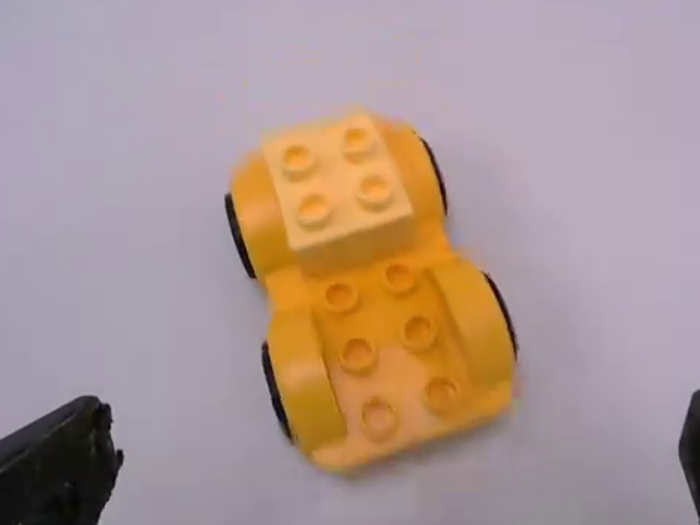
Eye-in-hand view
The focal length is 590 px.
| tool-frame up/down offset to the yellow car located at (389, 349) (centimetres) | down by 2.1 |
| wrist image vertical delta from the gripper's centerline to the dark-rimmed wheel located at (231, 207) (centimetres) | up by 0.4 |
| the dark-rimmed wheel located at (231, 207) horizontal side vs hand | left |
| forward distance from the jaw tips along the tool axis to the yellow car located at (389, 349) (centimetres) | 4.6 |
